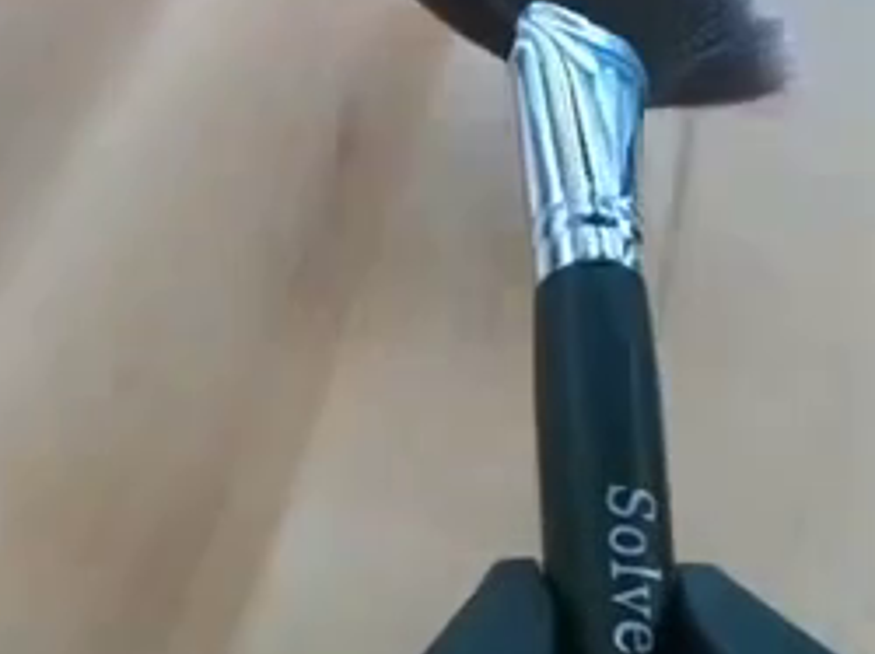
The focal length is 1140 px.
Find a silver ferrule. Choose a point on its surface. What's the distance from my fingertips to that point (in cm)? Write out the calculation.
Where the fingertips would meet: at (616, 622), depth ≈ 11.0 cm
Silver ferrule: at (579, 68), depth ≈ 12.9 cm
Ahead = object depth − fingertip depth = 12.9 − 11.0 = 1.9 cm
Right of the fingertips ≈ -0.2 cm
Down from the fingertips ≈ -6.0 cm
Straight-line distance = √(ahead² + right² + down²) = √(1.9² + (-0.2)² + (-6.0)²) = 6.3 cm
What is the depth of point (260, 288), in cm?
15.5
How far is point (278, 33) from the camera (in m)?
0.183
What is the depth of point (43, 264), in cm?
14.8
